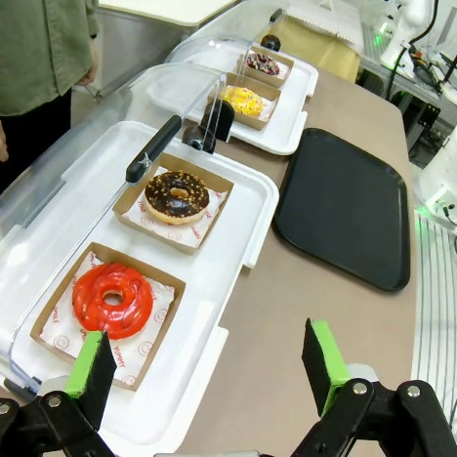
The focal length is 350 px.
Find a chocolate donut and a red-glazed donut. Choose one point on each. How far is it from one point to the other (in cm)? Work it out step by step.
Chocolate donut: at (175, 193), depth ≈ 51.8 cm
Red-glazed donut: at (123, 319), depth ≈ 38.5 cm
Gap across the image ≈ 16.3 cm
Depth gap = 51.8 − 38.5 = 13.3 cm
Distance = √(gap across the image² + depth gap²) = √(16.3² + 13.3²) = 21.0 cm
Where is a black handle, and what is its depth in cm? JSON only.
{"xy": [155, 146], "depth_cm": 30.3}
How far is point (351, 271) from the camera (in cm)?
50.8
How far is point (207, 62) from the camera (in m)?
0.540
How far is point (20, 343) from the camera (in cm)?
36.8
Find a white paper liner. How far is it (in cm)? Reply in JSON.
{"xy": [64, 334], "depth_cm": 38.3}
